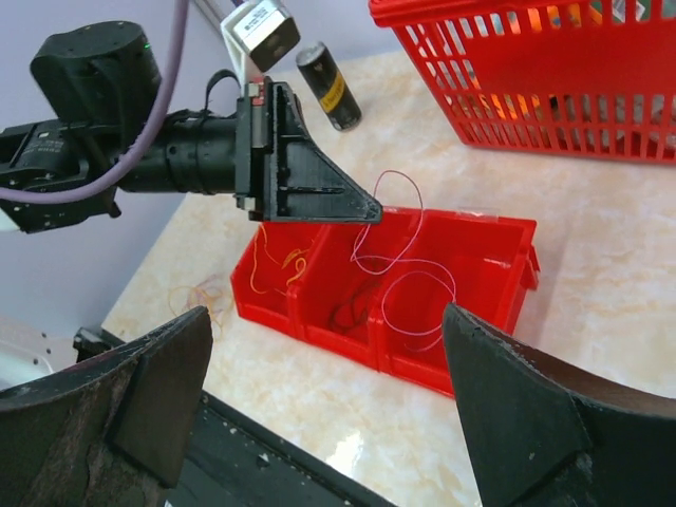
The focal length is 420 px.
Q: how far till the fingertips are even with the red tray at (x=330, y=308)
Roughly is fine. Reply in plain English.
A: 212 mm more.
